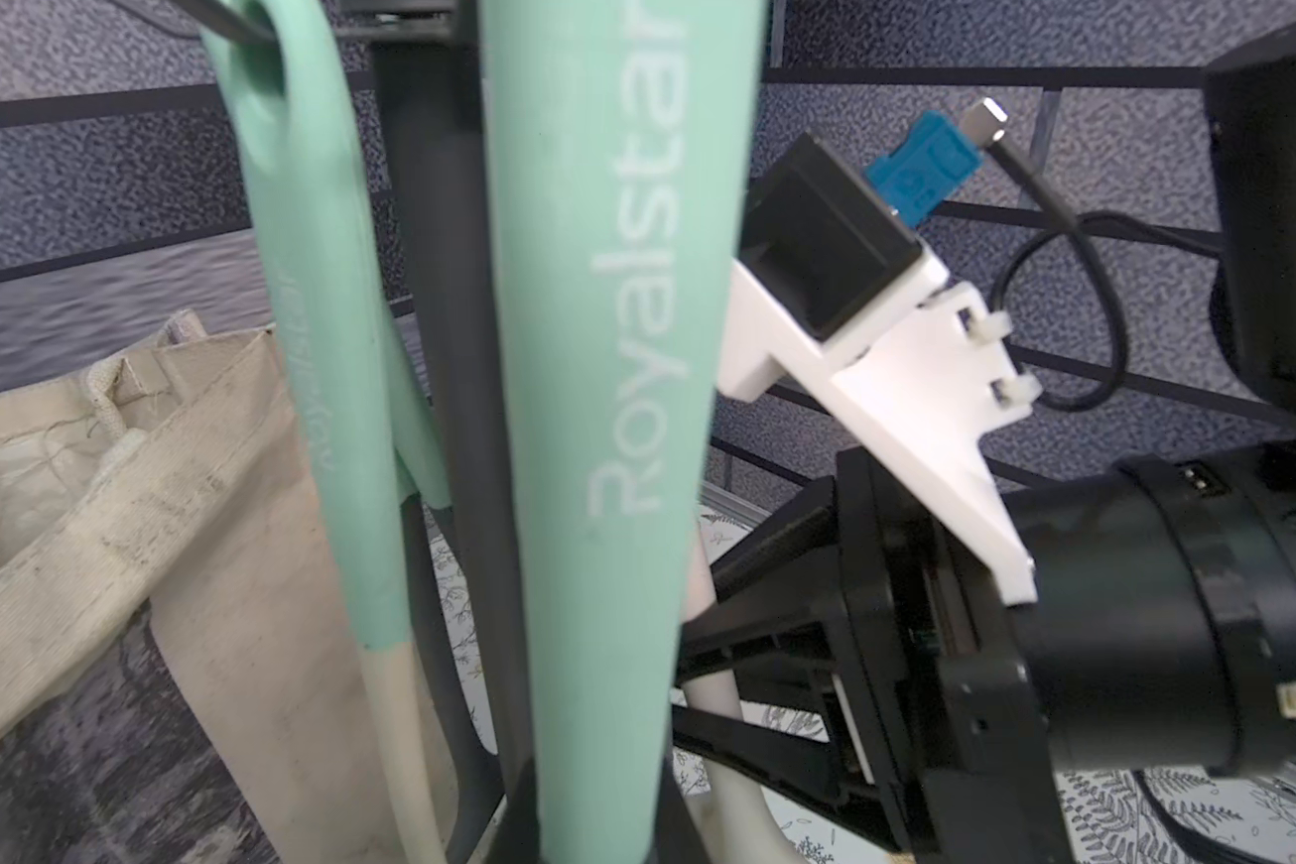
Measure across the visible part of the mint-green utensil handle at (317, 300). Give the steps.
Physical span ≈ 1.9 cm
Edges: (274, 312), (380, 285)
Apparent span = √((380 − 274)² + (312 − 285)²) = 109 px
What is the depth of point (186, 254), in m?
0.47
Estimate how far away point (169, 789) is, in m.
0.26
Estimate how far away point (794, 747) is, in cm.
16.7
